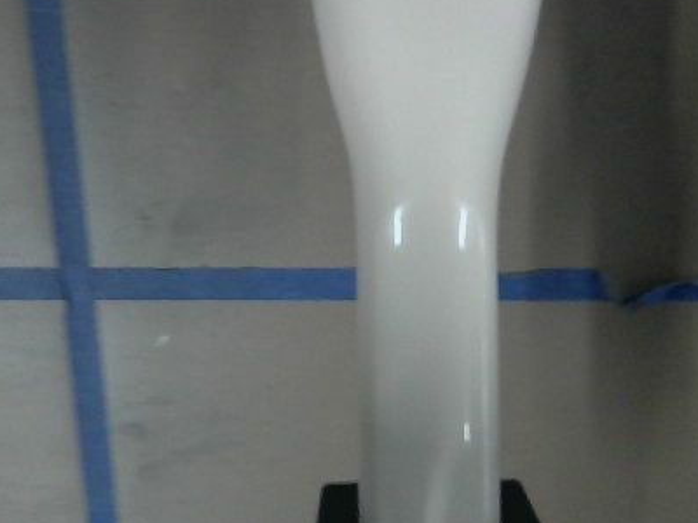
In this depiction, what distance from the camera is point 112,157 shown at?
0.227 meters

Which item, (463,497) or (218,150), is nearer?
(463,497)

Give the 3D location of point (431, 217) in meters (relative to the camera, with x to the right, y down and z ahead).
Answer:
(0.013, -0.007, 0.125)

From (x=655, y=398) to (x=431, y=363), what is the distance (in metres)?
0.144

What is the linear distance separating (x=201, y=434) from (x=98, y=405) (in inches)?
1.28

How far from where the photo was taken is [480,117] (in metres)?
0.125

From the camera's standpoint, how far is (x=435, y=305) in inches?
4.97

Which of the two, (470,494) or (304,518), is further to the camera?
(304,518)

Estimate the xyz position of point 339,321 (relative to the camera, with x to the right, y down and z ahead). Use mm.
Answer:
(-3, 18, 240)

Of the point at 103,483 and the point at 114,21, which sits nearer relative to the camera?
the point at 114,21

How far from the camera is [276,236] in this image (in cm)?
23.3

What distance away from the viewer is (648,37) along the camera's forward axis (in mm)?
213

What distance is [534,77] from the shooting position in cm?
21.7

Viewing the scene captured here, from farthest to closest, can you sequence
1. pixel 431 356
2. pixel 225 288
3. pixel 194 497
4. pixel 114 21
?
pixel 194 497 → pixel 225 288 → pixel 114 21 → pixel 431 356

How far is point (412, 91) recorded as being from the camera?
0.401ft

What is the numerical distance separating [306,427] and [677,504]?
12.0 centimetres

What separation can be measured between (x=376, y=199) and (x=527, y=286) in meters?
0.119

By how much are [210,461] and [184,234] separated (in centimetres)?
7.3

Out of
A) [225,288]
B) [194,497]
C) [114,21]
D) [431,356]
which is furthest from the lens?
[194,497]

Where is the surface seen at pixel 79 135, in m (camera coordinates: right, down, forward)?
(-0.075, -0.035, 0.226)

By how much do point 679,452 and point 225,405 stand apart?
0.461 feet

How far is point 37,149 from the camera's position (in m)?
0.227

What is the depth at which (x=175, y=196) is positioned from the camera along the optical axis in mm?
230
